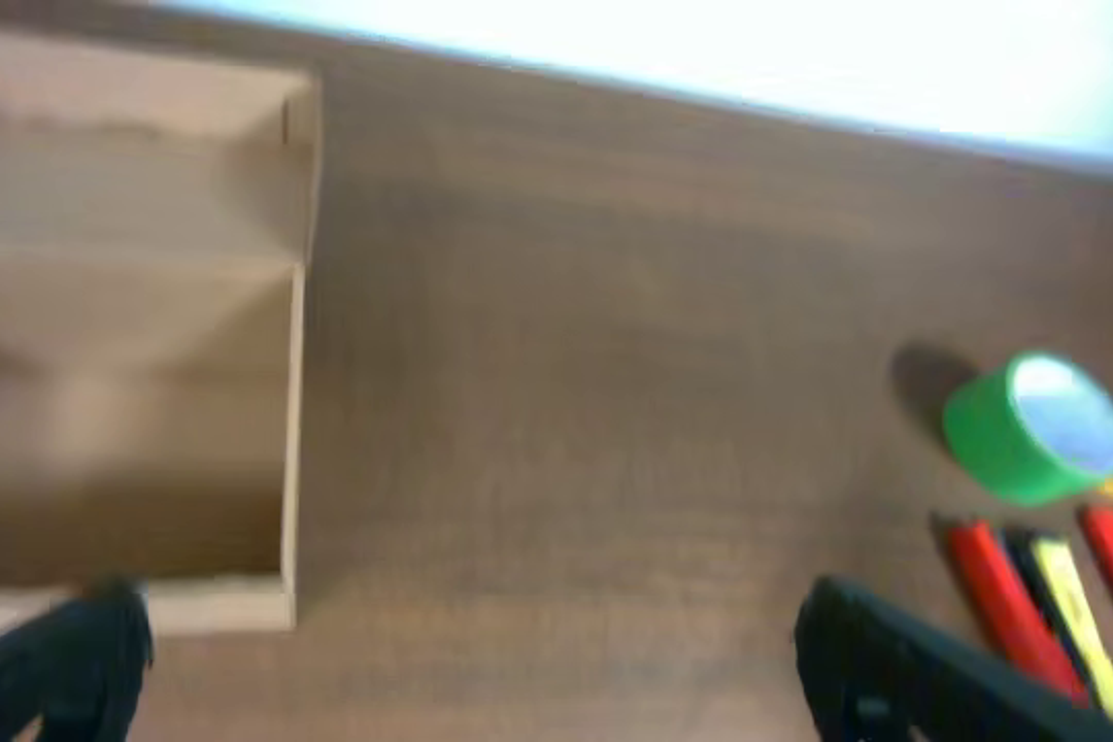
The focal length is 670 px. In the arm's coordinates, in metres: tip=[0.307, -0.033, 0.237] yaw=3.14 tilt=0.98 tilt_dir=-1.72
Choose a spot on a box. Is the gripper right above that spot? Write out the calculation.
Box: pixel (69, 178)
Going straight down, the gripper lands at: (363, 701)
Error right in the image ≈ -0.170 m
Error up in the image ≈ 0.228 m
Image right, in the arm's axes = (cos(yaw), sin(yaw)) = (cos(3.14), sin(3.14)) = (-1.000, 0.002)
Image up, in the arm's axes = (-sin(yaw), cos(yaw)) = (-0.002, -1.000)
Move = error right · image right + error up · image up = -0.170 · (-1.000, 0.002) + 0.228 · (-0.002, -1.000) = (0.170, -0.228) m
Goal = tip + move = (0.307, -0.033) + (0.170, -0.228) = (0.477, -0.261) m
Distance to move = √(0.170² + (-0.228)²) = 0.284 m
Lined up (within 0.02 m)? 0.284 ≥ 0.02, so no
